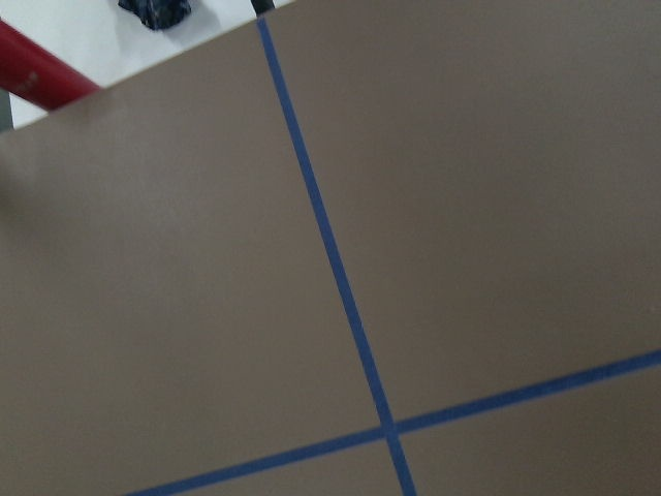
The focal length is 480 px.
How far from the camera would you say the point at (178, 245) is?
Answer:
Its depth is about 0.447 m.
How far from the camera would you say the point at (521, 397) is?
Answer:
Its depth is about 0.351 m.
How far from the camera would you say the point at (605, 175) is?
Answer:
Its depth is about 0.361 m.
How far from the camera would you say the point at (346, 337) is?
Answer:
Its depth is about 0.392 m.
How far from the camera would you say the point at (305, 290) is?
Answer:
Its depth is about 0.408 m.
How far from the camera would you say the point at (342, 351) is?
Answer:
Its depth is about 0.391 m.
I'd like to know the distance between the point at (342, 351) and the point at (178, 245).
Answer:
That's roughly 0.184 m.
In this picture, how far from the camera is the point at (197, 228)?
Answer:
The point at (197, 228) sits about 0.445 m away.
